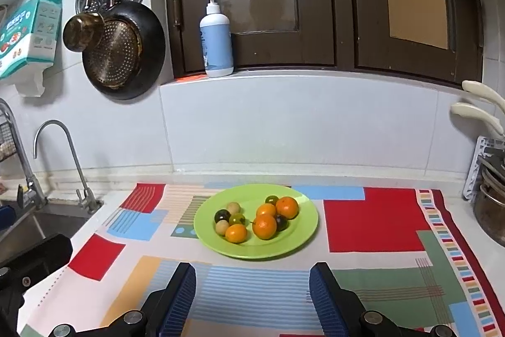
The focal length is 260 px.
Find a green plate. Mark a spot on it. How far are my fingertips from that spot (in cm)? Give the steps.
Where the fingertips would meet: pixel (254, 269), depth ~ 12.9 cm
Green plate: pixel (249, 197), depth ~ 51.9 cm
Ahead = object depth - fingertip depth = 51.9 - 12.9 = 39.0 cm
Right of the fingertips ~ -0.7 cm
Down from the fingertips ~ -4.0 cm
Total distance = sqrt(ahead**2 + right**2 + down**2) = sqrt(39.0**2 + (-0.7)**2 + (-4.0)**2) = 39.2 cm
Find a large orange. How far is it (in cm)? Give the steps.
Position in the image: (265, 223)
Opposite edges: (264, 214), (264, 239)
Apparent size = 239 - 214 = 25 px
Real size ~ 4.1 cm
Depth = focal length * real size / apparent size = 260 * 4.1 / 25 = 42.6 cm
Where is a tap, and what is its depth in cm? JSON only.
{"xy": [86, 200], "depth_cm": 53.7}
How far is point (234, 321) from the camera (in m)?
0.29
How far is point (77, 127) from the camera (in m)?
0.56
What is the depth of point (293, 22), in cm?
44.4
